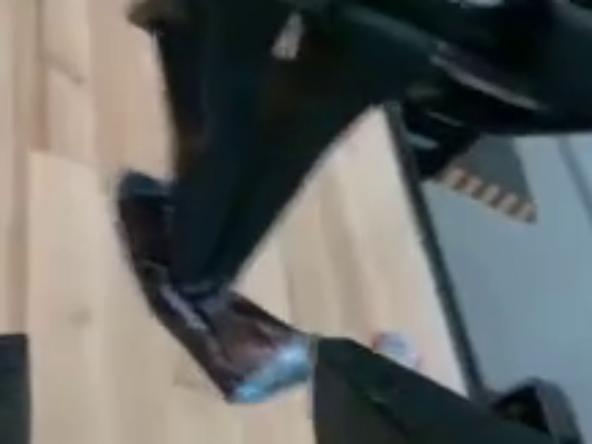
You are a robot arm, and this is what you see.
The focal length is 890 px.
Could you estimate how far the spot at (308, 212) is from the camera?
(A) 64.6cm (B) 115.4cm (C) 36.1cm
(A) 64.6cm
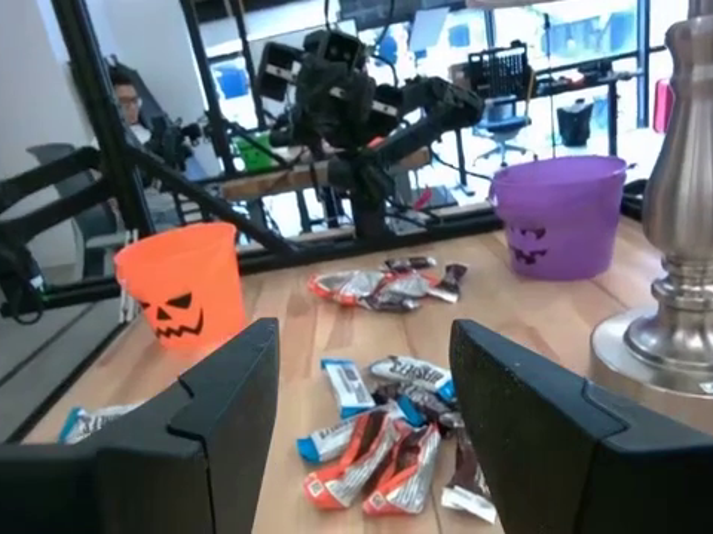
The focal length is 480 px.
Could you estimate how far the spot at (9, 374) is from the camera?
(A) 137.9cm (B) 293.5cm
(B) 293.5cm
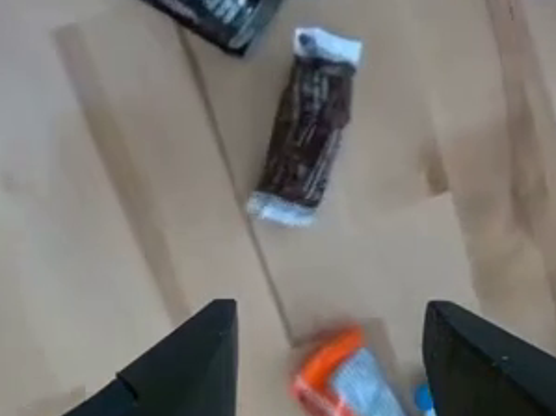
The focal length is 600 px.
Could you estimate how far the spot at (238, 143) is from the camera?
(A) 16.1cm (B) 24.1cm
(B) 24.1cm
